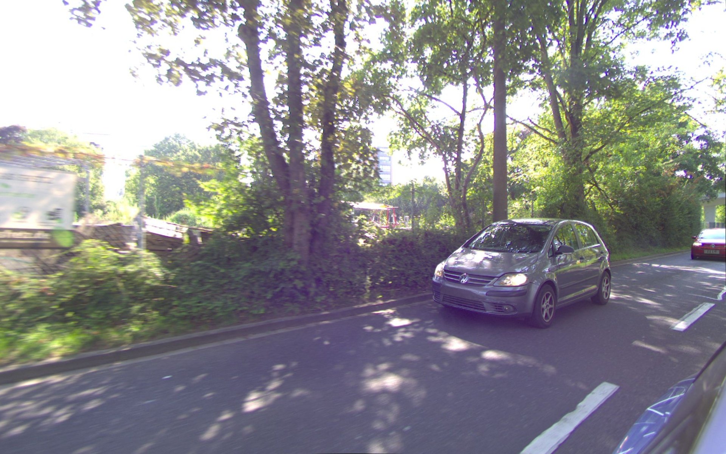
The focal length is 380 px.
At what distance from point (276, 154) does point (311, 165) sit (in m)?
0.66

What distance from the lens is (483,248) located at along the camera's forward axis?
6.21 meters

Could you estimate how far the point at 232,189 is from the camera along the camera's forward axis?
624cm

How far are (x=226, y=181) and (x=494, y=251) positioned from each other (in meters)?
4.52

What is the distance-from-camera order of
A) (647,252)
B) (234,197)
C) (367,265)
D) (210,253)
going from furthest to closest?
(647,252), (367,265), (234,197), (210,253)

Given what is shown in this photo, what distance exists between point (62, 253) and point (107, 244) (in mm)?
535

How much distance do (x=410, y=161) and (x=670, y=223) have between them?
18075 millimetres

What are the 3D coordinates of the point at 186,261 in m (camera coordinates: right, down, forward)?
(-2.59, 0.57, 5.66)

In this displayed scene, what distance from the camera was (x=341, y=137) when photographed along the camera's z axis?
6.55m

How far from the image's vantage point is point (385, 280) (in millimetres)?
7540

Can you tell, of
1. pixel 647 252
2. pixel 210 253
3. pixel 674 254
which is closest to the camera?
pixel 210 253

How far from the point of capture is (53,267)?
16.0 ft

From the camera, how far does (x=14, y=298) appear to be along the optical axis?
4.22 meters

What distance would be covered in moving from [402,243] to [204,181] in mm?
4309

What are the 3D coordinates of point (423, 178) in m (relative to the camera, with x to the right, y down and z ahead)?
(8.49, -5.52, 48.66)

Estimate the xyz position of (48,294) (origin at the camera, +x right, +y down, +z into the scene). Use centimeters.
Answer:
(-362, 81, 439)

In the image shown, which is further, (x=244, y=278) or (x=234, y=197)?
(x=234, y=197)

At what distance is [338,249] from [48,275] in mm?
4541

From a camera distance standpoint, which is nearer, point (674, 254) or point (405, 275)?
point (405, 275)

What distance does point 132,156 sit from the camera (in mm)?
5133

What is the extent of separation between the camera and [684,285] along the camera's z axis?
30.0 ft

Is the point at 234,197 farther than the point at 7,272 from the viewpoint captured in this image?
Yes

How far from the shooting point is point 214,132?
5997mm
